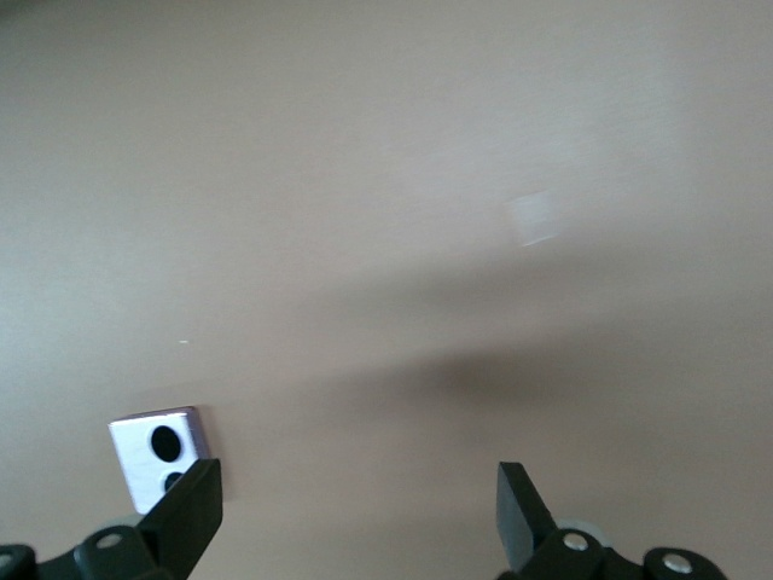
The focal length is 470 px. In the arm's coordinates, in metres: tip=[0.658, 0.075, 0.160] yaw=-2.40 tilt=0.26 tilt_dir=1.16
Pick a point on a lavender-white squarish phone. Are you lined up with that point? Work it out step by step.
Lavender-white squarish phone: pixel (155, 458)
Spot straight below the gripper: (433, 338)
Error right in the picture ≈ -0.225 m
Error up in the picture ≈ -0.108 m
Picture right, in the arm's axes = (cos(yaw), sin(yaw)) = (cos(-2.40), sin(-2.40)) = (-0.737, -0.675)
Picture up, in the arm's axes = (-sin(yaw), cos(yaw)) = (0.675, -0.737)
Move = error right * picture right + error up * picture up = -0.225 * (-0.737, -0.675) + (-0.108) * (0.675, -0.737) = (0.093, 0.231) m
Goal = tip + move = (0.658, 0.075) + (0.093, 0.231) = (0.751, 0.306) m
Distance to move = sqrt(0.093^2 + 0.231^2) = 0.249 m
Lined up (within 0.02 m)? 0.249 >= 0.02, so no
